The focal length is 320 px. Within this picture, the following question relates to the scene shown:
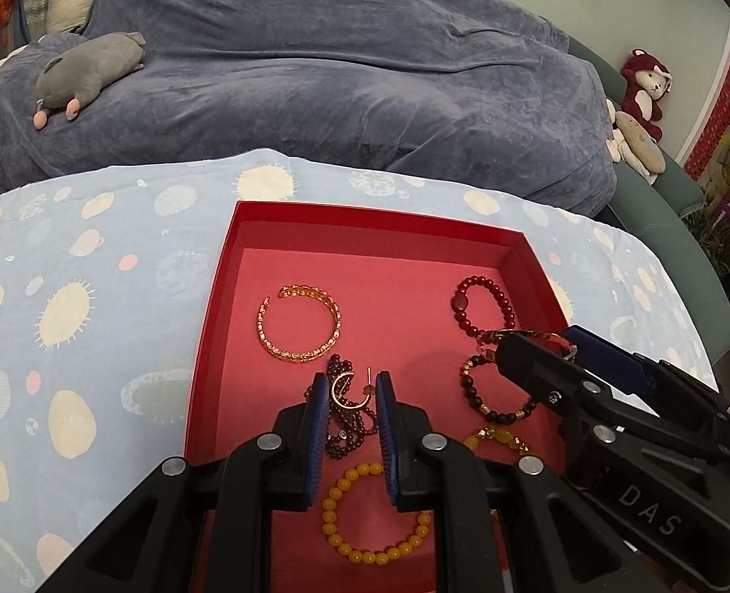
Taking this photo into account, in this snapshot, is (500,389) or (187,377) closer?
(187,377)

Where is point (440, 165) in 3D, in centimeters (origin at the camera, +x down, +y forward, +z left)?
(-34.3, 77.2, -20.1)

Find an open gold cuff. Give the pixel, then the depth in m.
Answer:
(299, 324), 0.215 m

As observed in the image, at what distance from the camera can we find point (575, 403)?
3.19 inches

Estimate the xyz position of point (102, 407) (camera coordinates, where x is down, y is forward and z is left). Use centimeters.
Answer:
(7.2, 14.4, 16.9)

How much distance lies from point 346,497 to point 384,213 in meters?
0.194

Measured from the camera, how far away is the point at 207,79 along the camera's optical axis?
24.72 inches

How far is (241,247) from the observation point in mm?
230

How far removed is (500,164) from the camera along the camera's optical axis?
30.82 inches

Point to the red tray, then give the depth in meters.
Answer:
[227,283], 0.193 meters

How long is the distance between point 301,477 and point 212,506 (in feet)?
0.082

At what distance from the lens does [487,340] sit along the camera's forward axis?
0.775 feet

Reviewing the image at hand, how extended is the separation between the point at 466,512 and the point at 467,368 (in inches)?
6.78

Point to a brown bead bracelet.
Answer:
(495, 389)

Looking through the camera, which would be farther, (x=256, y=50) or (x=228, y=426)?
(x=256, y=50)

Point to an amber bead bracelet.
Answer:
[374, 518]

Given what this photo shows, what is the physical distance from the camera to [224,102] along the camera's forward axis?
22.85 inches

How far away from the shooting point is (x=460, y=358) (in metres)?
0.226

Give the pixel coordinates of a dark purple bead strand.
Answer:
(345,428)

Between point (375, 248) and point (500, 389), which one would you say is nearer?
point (500, 389)

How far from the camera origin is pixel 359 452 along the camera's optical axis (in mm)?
171

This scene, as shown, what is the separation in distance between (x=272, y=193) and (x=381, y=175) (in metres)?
0.127

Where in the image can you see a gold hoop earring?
(349, 390)
